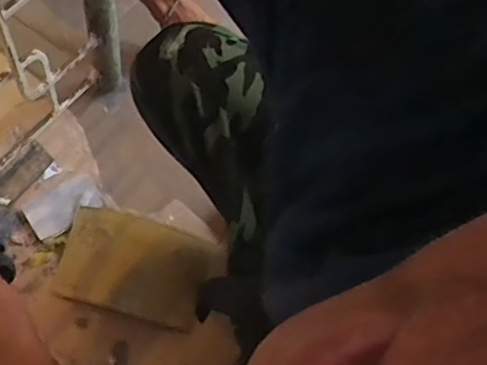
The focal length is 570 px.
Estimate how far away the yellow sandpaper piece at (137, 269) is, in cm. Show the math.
Edge pixels: (72, 223), (222, 270)
True size ≈ 22.8 cm
Size in the image = √((222 - 72)² + (270 - 223)²) = 157 px
Depth = focal length · true size / size in the image = 570 · 22.8 / 157 = 82.8 cm
